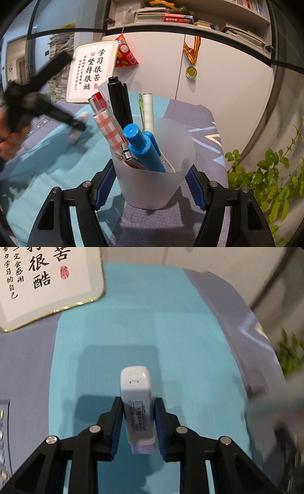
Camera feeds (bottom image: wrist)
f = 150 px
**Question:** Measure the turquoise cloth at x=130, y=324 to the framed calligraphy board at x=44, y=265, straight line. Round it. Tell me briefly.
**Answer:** About 16 cm apart.

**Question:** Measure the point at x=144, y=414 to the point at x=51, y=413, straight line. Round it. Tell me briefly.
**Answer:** About 10 cm apart.

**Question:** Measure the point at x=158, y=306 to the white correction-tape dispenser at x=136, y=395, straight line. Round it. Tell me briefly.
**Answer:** About 16 cm apart.

